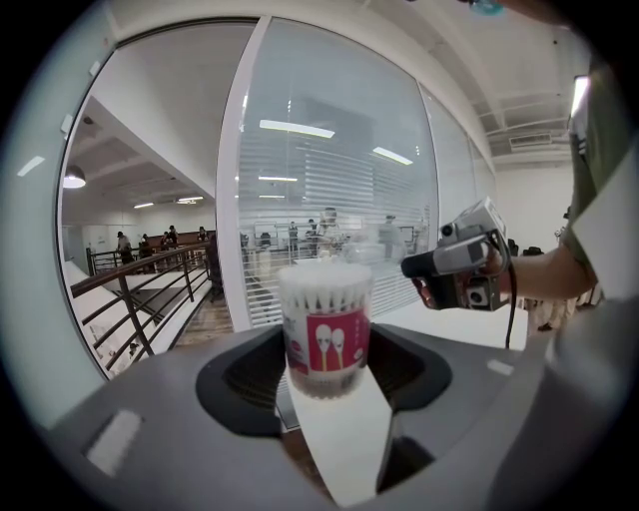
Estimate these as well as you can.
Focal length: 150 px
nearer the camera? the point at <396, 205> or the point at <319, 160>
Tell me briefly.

Going with the point at <319, 160>.

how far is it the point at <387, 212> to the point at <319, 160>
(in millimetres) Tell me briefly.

370 millimeters or so.

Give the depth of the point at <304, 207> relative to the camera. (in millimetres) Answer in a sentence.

Its depth is about 489 millimeters.

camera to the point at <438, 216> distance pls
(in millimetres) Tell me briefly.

About 796 millimeters.

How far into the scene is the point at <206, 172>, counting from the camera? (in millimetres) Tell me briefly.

2410 millimeters.

